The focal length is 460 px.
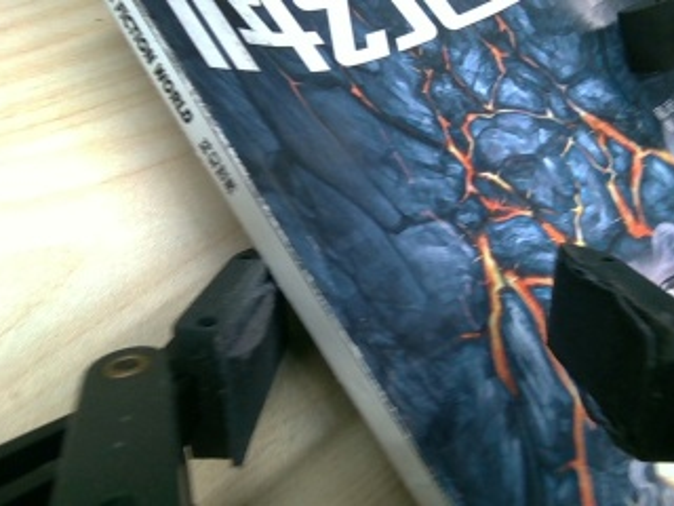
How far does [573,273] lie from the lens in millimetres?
82

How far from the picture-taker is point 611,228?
13.0 centimetres

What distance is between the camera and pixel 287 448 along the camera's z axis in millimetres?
102

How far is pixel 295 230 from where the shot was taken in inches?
3.61

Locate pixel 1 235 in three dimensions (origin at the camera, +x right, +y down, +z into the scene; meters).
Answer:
(-0.074, -0.004, 0.108)

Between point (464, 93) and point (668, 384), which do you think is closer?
point (668, 384)

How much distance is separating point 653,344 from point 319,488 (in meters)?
0.073

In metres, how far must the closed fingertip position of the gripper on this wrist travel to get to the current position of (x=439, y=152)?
0.033

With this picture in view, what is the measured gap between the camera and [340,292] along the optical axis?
3.54 inches

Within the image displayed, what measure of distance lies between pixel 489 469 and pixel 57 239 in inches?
4.42

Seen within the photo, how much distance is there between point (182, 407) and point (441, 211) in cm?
6.7

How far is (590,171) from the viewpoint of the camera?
134 mm

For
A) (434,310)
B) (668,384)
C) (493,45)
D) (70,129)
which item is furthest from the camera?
(493,45)

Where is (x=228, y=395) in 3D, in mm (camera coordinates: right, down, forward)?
(-16, 21, 70)

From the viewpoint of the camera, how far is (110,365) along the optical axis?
2.67 inches

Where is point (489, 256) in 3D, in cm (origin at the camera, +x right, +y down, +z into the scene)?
(3.8, 0.1, 11.1)

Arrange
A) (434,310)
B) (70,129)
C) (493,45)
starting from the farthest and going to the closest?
(493,45) → (70,129) → (434,310)

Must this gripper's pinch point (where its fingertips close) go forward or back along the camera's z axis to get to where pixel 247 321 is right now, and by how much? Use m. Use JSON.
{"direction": "back", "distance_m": 0.035}

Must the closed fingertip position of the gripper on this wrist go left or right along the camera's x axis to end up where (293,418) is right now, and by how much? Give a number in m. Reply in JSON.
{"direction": "left", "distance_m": 0.030}

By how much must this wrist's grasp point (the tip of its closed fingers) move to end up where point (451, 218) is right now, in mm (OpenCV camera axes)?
(7, -16, -7)

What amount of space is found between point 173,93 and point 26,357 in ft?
0.205

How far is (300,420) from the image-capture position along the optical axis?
105mm

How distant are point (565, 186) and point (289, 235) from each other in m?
0.080

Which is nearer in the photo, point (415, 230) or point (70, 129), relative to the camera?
point (415, 230)

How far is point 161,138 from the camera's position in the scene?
0.125 m

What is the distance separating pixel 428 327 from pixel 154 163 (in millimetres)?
81

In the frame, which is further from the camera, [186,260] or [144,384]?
[186,260]
